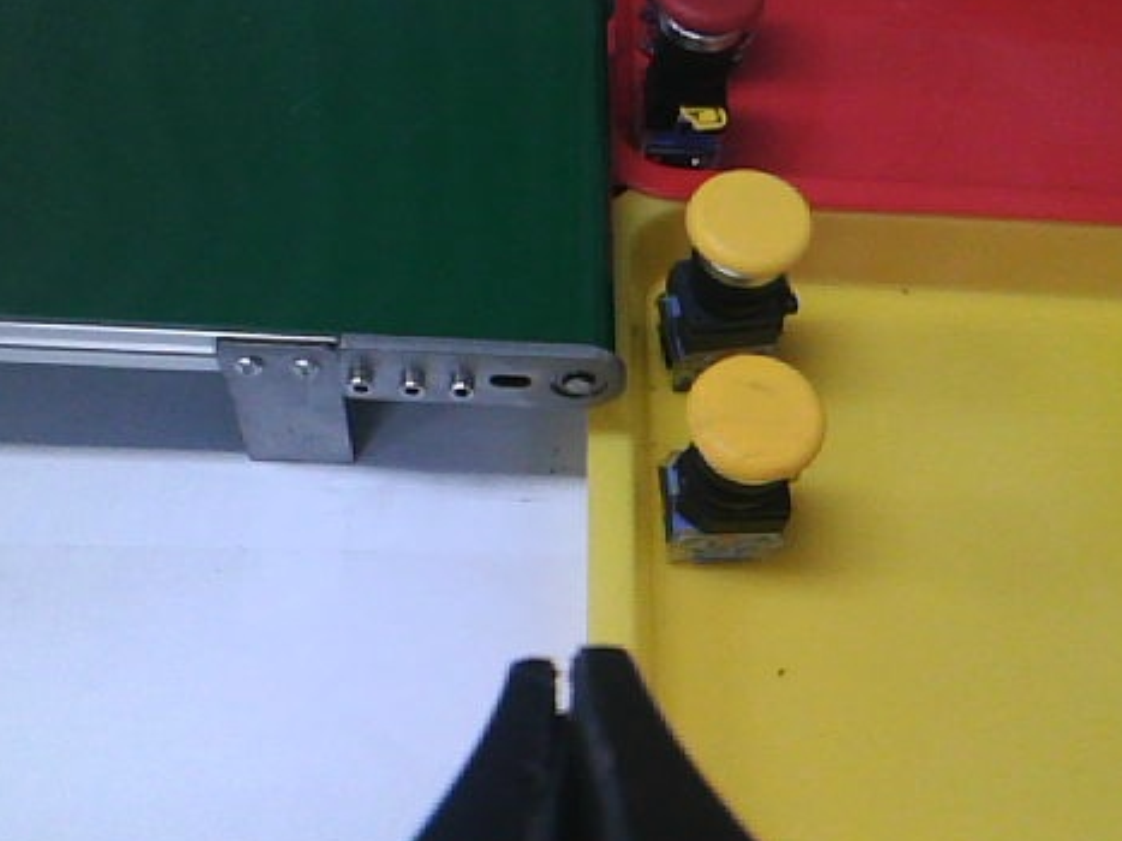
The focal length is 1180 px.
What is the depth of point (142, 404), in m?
0.392
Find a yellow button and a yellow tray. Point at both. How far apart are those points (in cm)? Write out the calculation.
Yellow button: at (753, 414), depth ≈ 31.6 cm
Yellow tray: at (1015, 705), depth ≈ 35.8 cm
Gap across the image ≈ 12.2 cm
Depth gap = 35.8 − 31.6 = 4.2 cm
Total distance = √(gap across the image² + depth gap²) = √(12.2² + 4.2²) = 12.9 cm
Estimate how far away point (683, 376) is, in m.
0.399
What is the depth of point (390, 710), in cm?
34.7
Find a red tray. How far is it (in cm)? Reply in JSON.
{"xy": [988, 44], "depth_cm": 50.0}
